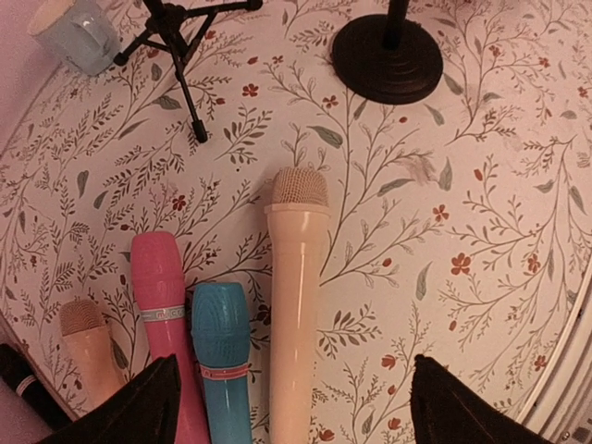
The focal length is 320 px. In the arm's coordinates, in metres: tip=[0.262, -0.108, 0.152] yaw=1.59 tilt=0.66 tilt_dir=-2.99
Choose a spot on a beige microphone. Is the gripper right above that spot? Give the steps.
Beige microphone: at (296, 295)
Where the gripper would land: (312, 326)
Gap right in the picture ≈ -0.011 m
Gap up in the picture ≈ 0.023 m
Picture right, in the arm's axes = (cos(yaw), sin(yaw)) = (cos(1.59), sin(1.59)) = (-0.019, 1.000)
Picture up, in the arm's axes = (-sin(yaw), cos(yaw)) = (-1.000, -0.019)
Move = gap right · picture right + gap up · picture up = -0.011 · (-0.019, 1.000) + 0.023 · (-1.000, -0.019) = (-0.023, -0.011) m
New position = tip + move = (0.262, -0.108) + (-0.023, -0.011) = (0.239, -0.119) m
Distance to move = √((-0.023)² + (-0.011)²) = 0.025 m
Lined up (within 0.02 m)? 0.025 ≥ 0.02, so no
